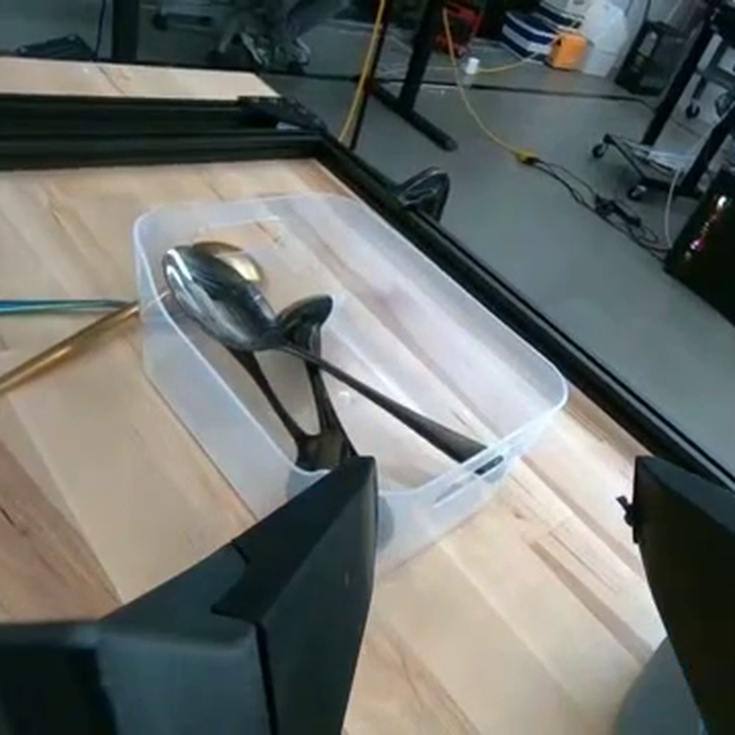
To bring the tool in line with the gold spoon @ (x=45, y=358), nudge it left.
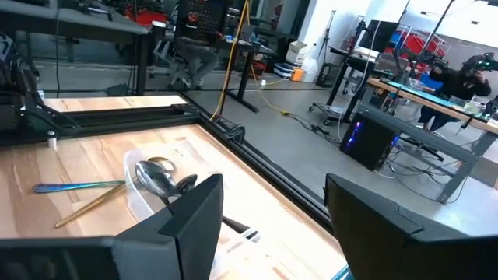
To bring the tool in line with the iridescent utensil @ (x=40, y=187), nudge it left.
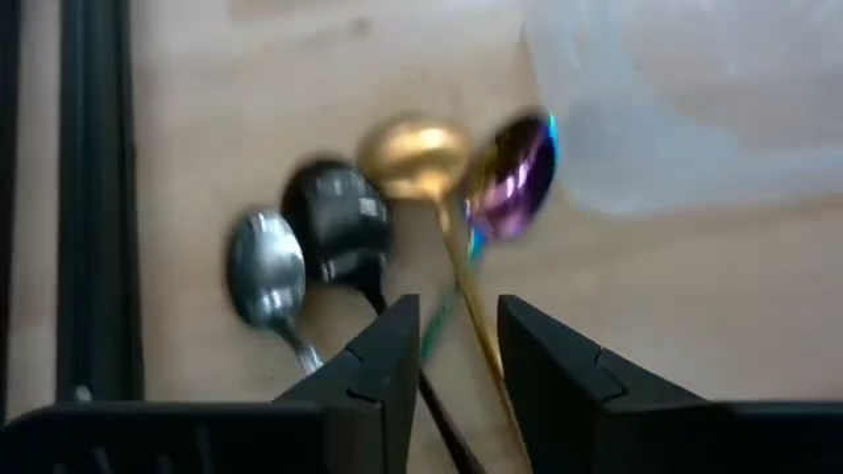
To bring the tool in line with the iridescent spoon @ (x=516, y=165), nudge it right.
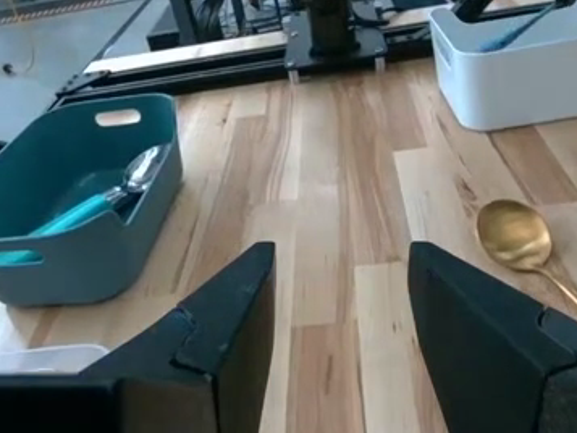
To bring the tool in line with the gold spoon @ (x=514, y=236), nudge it right.
